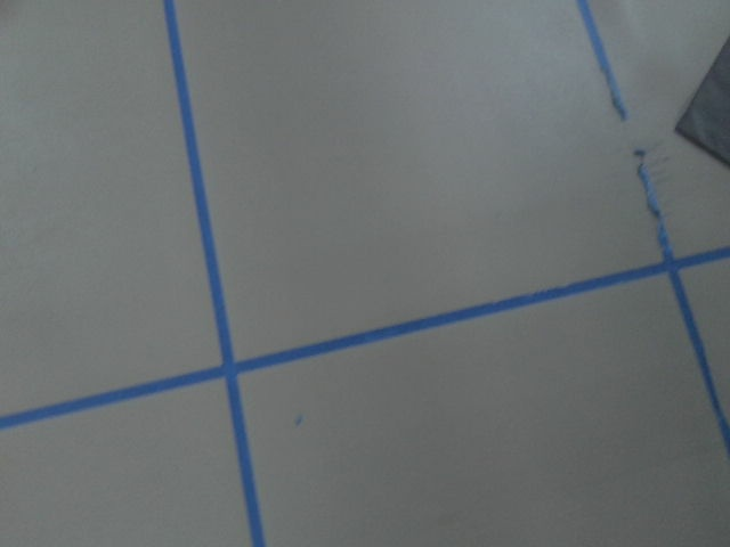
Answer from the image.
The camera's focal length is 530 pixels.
[INFO] the spot at (397, 254) camera depth (centimetres): 47.6
[INFO] straight-line distance the spot at (397, 254) to the spot at (303, 497) (centimetres): 22.0
[INFO] depth at the spot at (543, 205) (centimetres): 49.1
[INFO] point-to-point distance the spot at (514, 33)–the spot at (543, 205) (centimetres): 17.8
